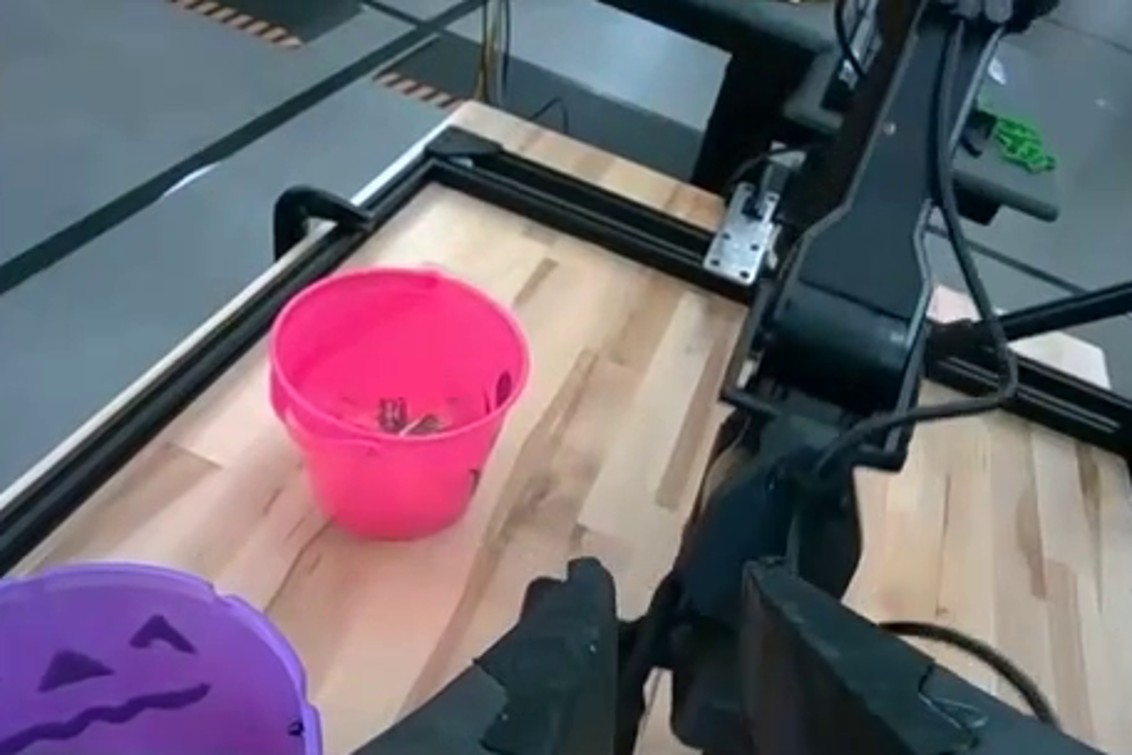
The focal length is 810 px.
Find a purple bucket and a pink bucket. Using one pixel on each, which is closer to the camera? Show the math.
Purple bucket: at (90, 661), depth ~ 34.4 cm
Pink bucket: at (398, 351), depth ~ 54.6 cm
Compare the depths: 34.4 < 54.6
Answer: purple bucket
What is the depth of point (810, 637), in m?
0.08
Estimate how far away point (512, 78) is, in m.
2.88
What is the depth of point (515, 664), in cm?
7.5
